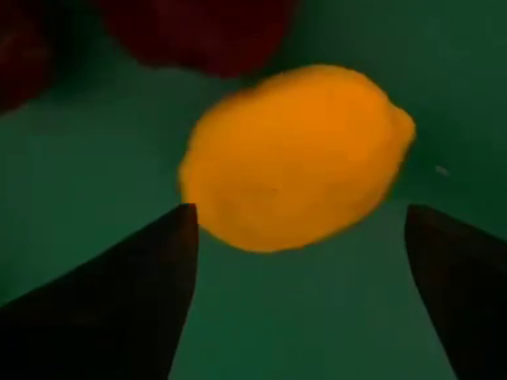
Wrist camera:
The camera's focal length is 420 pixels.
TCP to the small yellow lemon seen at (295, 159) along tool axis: 0.011 meters
